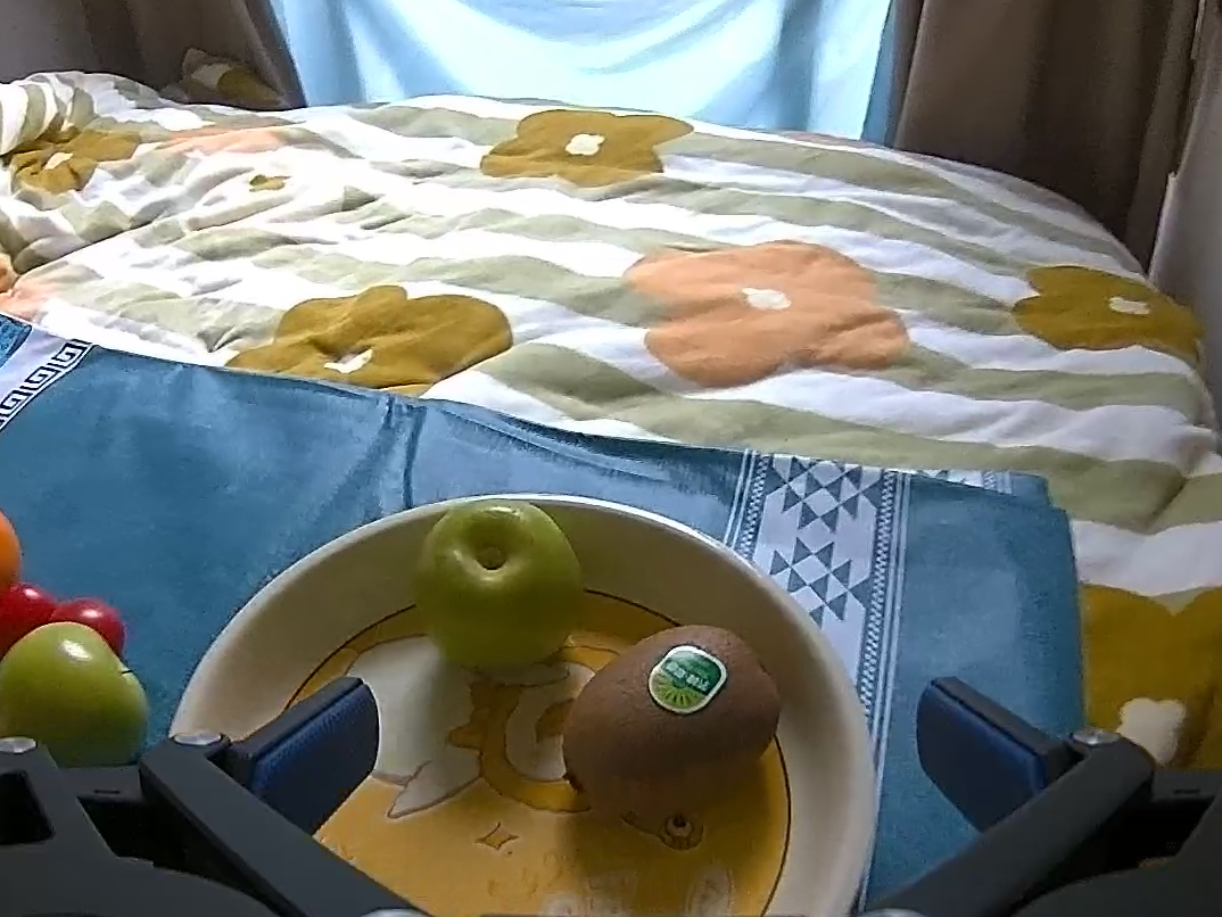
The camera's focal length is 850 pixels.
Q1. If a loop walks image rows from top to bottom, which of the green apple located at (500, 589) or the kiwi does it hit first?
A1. the green apple

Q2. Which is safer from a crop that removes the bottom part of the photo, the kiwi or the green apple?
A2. the green apple

